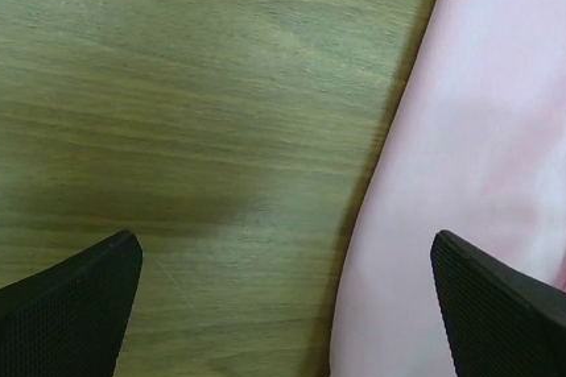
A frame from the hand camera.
Input: For alignment with the pink cloth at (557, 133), is a left correction of the hand required? Reply YES or NO.
Output: NO
Input: how far till the fingertips are even with the pink cloth
A rough figure will do.
Output: 0.09 metres
